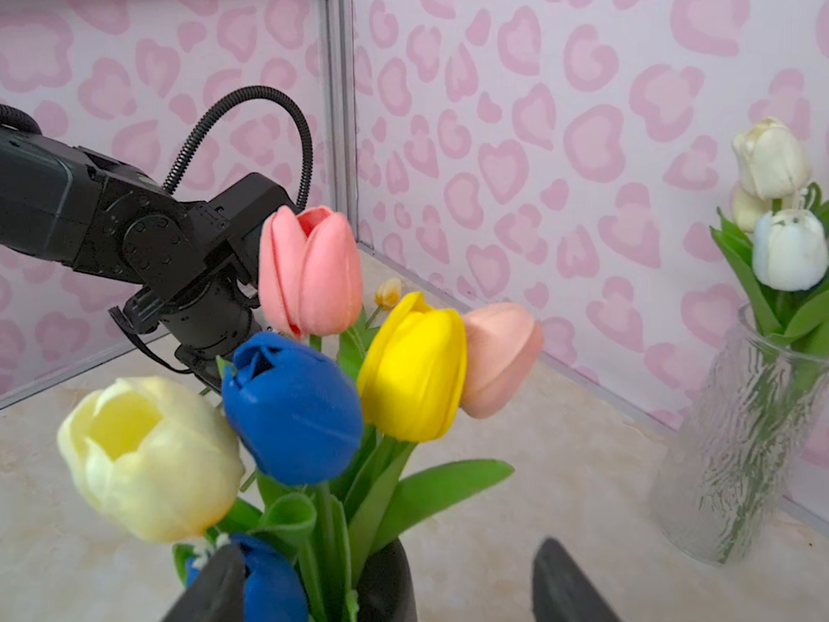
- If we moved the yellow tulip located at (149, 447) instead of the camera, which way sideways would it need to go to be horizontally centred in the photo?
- Right
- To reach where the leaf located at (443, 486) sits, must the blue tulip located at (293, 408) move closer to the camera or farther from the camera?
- Farther
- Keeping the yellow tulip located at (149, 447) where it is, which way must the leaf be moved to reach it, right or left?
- Left
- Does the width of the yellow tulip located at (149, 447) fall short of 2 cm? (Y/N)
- N
